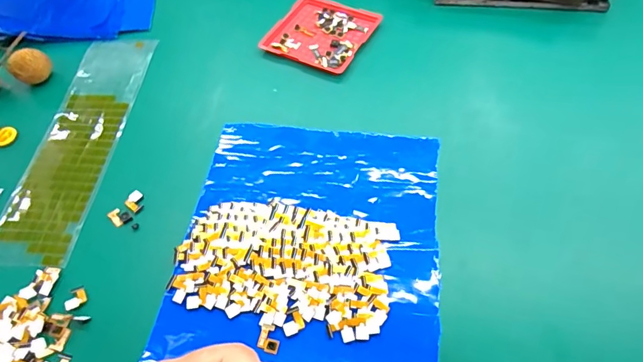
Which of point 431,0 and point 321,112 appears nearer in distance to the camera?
point 321,112

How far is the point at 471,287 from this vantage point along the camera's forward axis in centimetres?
31.5

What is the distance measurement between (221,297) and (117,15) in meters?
0.385

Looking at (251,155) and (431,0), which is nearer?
(251,155)

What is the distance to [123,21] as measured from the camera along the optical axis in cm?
51.7

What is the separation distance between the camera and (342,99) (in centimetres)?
43.0

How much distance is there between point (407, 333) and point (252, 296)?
0.363 ft

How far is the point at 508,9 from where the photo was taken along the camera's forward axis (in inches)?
19.35

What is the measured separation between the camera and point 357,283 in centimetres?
31.6

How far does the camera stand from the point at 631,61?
0.448m

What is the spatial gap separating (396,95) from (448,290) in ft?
0.642

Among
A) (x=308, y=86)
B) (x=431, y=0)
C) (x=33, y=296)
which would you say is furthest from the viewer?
(x=431, y=0)

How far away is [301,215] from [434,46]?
0.239 meters

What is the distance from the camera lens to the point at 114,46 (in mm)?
491

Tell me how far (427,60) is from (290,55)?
0.462ft

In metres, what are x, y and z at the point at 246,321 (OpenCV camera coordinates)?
(-0.053, 0.099, 0.306)

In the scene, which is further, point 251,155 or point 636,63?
point 636,63

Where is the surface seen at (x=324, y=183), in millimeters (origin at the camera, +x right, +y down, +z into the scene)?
(3, 2, 376)

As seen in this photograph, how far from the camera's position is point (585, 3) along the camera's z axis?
49.0cm

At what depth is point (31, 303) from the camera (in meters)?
0.315

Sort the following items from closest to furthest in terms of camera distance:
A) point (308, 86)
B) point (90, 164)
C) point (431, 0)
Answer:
point (90, 164)
point (308, 86)
point (431, 0)

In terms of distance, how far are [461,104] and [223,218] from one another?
23.9cm

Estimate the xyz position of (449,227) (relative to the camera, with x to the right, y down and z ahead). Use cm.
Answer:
(9.9, 3.6, 34.5)
